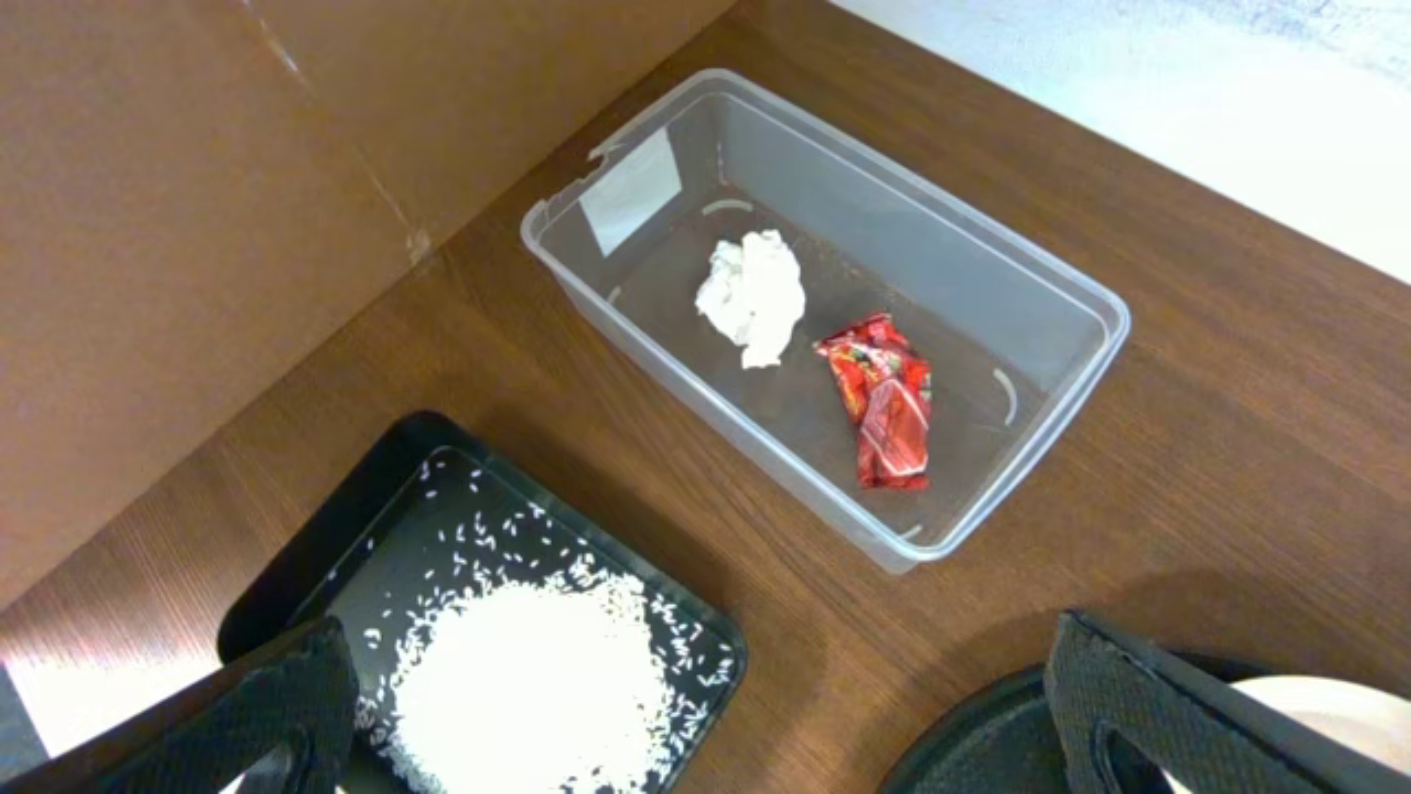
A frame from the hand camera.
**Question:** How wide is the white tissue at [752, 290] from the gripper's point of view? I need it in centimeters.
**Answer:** 7.5 cm

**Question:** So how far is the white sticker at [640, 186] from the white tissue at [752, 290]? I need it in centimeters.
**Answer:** 11.2 cm

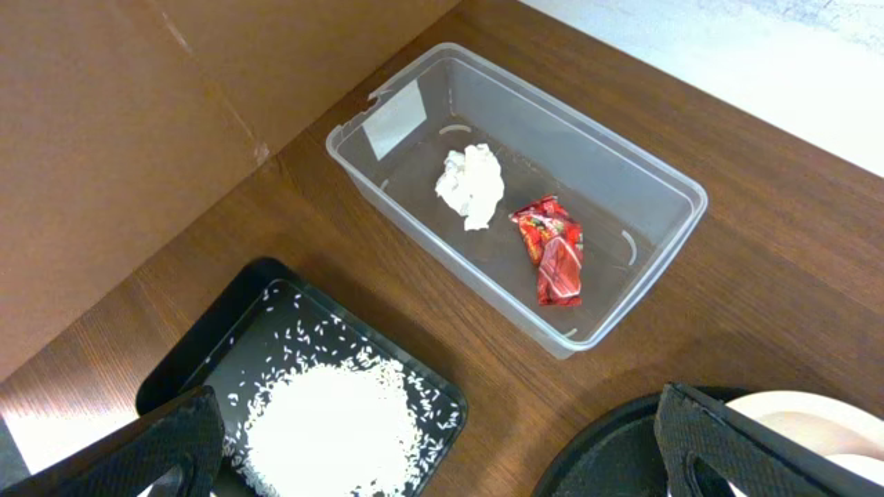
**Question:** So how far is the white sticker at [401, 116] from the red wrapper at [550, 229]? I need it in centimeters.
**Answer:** 20.8 cm

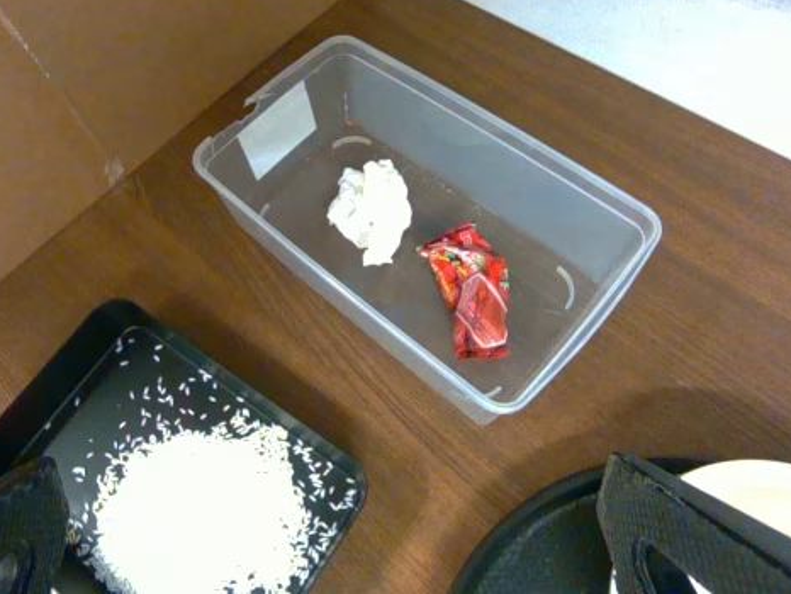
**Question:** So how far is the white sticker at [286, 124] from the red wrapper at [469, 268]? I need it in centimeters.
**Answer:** 21.0 cm

